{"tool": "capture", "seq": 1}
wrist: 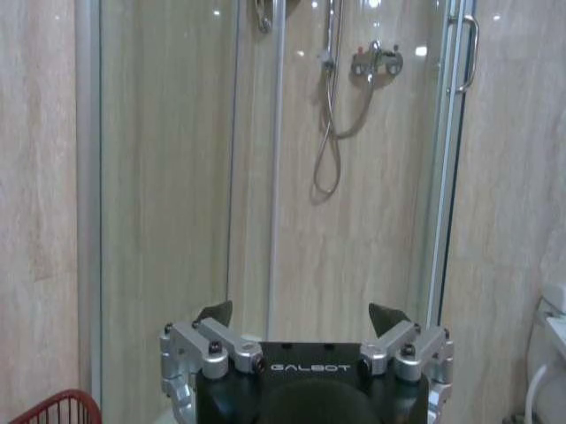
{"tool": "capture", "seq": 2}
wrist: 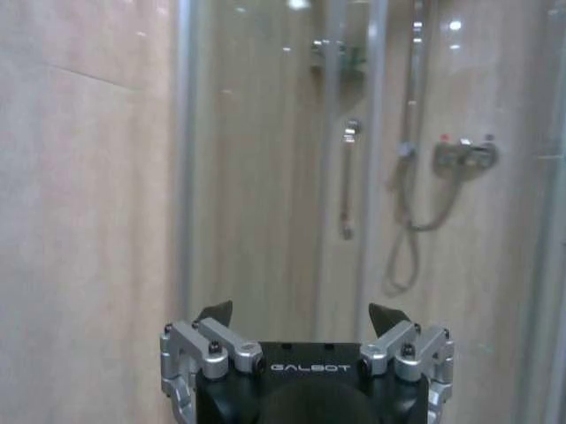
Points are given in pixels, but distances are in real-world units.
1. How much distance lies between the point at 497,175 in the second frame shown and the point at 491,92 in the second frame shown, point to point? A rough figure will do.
9 inches
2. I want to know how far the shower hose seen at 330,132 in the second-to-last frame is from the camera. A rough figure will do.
52 inches
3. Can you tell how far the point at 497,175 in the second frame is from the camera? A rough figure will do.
42 inches
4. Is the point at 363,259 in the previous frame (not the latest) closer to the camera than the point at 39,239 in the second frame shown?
no
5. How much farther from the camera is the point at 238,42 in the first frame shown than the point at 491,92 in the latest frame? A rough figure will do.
7 inches
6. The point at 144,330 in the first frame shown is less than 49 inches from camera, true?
yes
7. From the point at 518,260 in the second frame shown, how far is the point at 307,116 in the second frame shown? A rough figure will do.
34 inches
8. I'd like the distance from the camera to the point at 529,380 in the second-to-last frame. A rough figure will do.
43 inches
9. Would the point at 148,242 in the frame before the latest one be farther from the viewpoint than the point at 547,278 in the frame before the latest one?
no
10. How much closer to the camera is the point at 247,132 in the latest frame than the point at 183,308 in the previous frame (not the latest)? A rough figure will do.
9 inches
